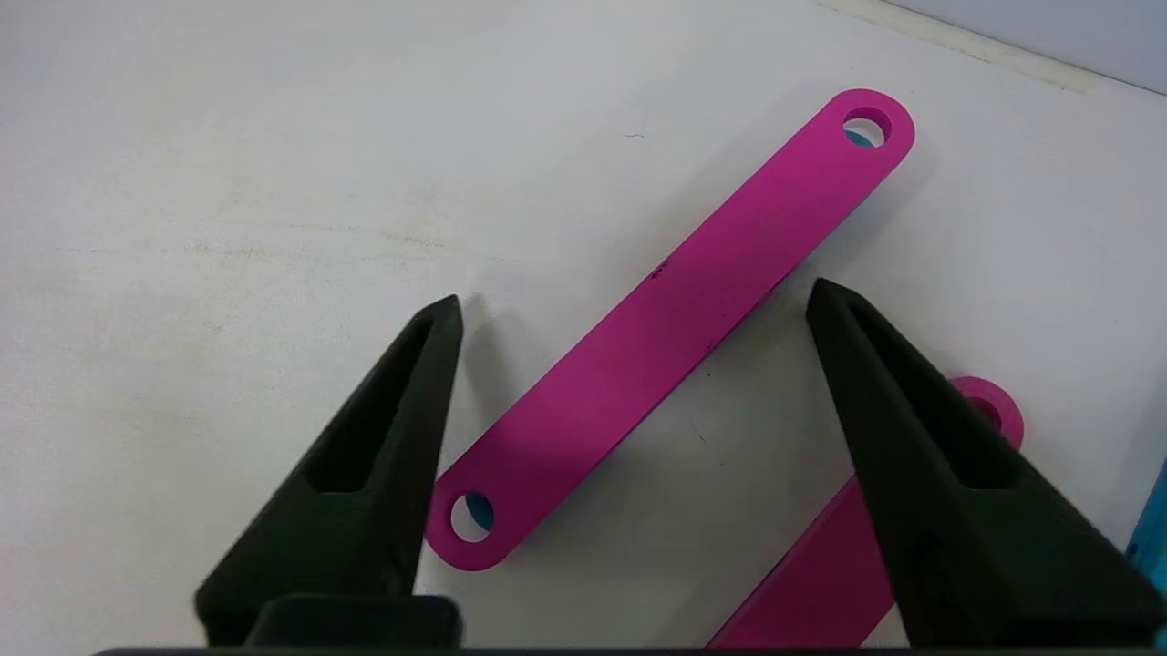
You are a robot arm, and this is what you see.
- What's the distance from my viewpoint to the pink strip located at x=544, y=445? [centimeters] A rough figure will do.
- I'd say 11 cm.
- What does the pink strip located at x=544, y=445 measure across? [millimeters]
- Somewhere near 19 mm.
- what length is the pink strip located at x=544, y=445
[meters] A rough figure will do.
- Roughly 0.13 m at its longest.
